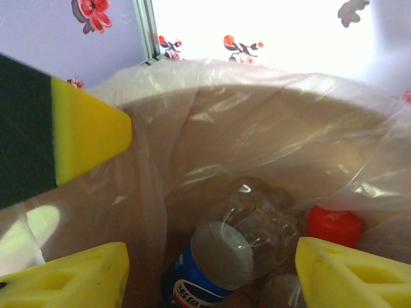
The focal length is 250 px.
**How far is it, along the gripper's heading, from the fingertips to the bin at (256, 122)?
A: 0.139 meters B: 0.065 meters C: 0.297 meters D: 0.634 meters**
B

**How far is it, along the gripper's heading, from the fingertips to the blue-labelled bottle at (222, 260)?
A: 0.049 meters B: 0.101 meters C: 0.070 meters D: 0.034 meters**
A

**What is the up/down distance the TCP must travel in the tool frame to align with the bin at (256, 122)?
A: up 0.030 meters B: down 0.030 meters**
A

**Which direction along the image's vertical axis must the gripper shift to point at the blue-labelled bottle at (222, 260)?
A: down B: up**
A

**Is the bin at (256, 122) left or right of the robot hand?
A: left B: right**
B

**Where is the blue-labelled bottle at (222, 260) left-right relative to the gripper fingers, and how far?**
right 0.008 meters

